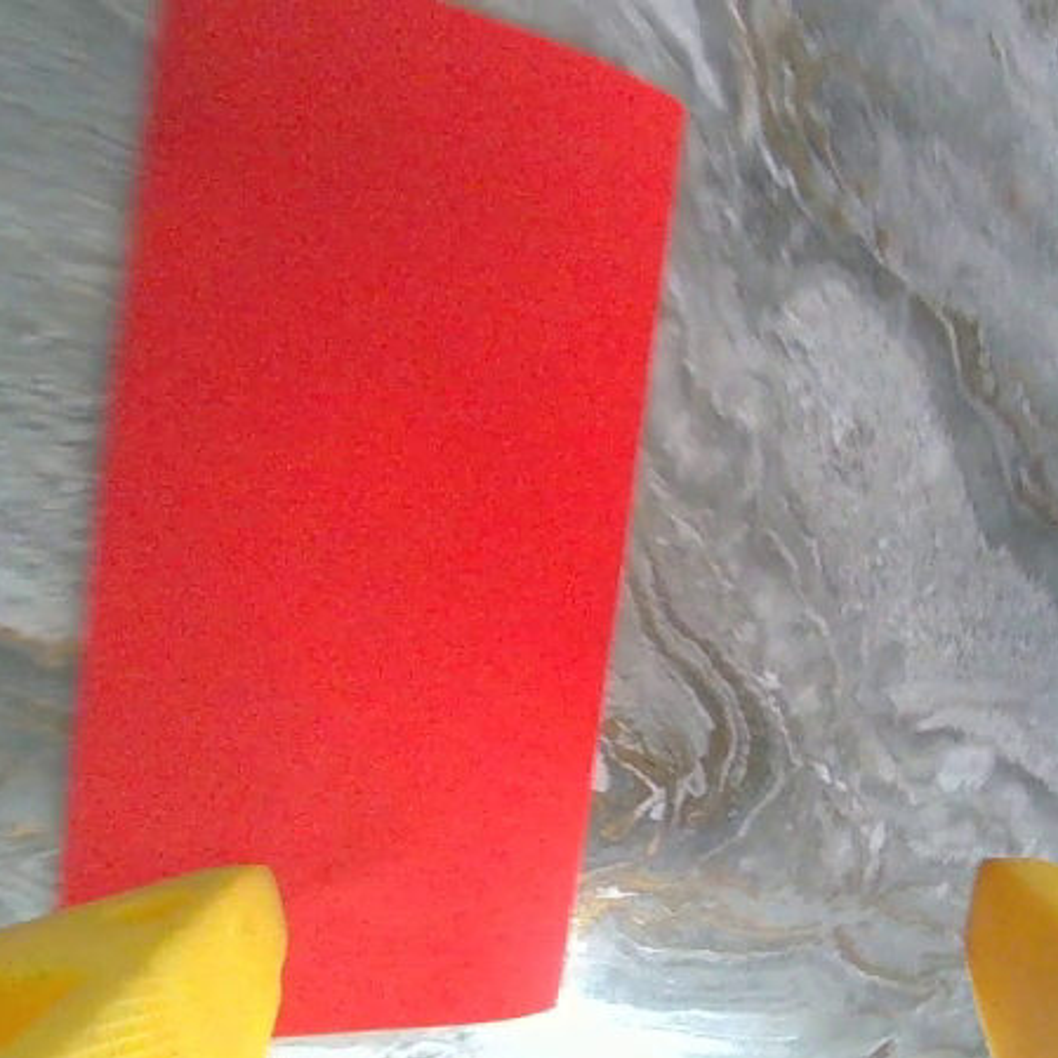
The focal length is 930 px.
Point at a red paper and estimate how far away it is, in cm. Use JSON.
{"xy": [404, 206], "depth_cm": 17.3}
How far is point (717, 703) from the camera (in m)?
0.226
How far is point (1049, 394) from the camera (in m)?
0.267
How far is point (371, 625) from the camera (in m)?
0.182
